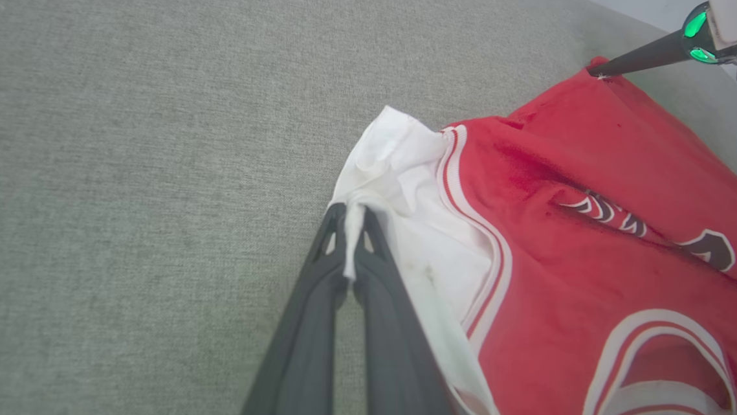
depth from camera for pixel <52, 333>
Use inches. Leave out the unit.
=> 4.7
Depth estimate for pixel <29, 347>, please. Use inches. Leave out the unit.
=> 4.5
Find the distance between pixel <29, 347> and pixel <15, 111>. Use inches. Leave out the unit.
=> 4.3
